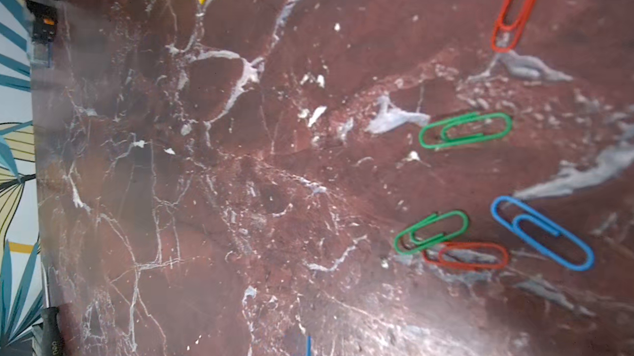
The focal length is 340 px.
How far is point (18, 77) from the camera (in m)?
0.615
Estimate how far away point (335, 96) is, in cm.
15.2
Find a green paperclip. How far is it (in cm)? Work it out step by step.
Pixel: (433, 218)
Endpoints: (394, 245), (467, 216)
Size in the image = √((467 - 394)² + (245 - 216)²) = 79 px
Actual size ≈ 2.9 cm
Distance from the camera = focal length · actual size / size in the image = 340 · 2.9 / 79 = 12.5 cm
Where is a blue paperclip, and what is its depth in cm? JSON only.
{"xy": [531, 215], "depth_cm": 10.5}
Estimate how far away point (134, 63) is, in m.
0.289
